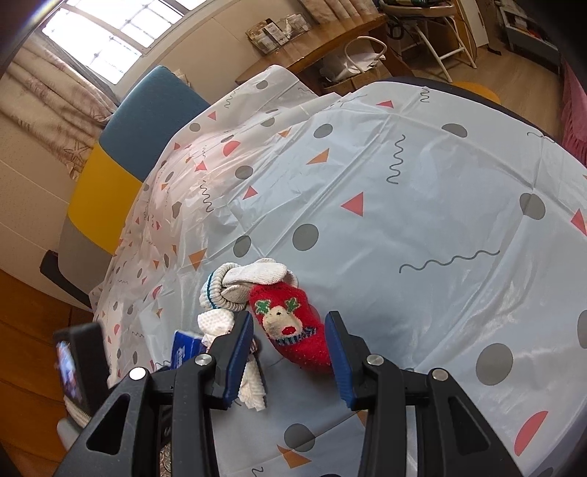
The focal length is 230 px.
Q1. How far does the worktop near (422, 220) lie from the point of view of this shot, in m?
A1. I'd estimate 0.171 m.

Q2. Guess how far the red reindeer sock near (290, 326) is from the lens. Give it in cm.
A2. Roughly 17.1 cm from the viewpoint.

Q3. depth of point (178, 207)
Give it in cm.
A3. 35.5 cm from the camera.

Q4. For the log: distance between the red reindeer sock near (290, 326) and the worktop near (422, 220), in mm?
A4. Approximately 144 mm.

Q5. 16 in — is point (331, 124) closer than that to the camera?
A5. Yep

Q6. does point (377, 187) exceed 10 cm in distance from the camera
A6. Yep

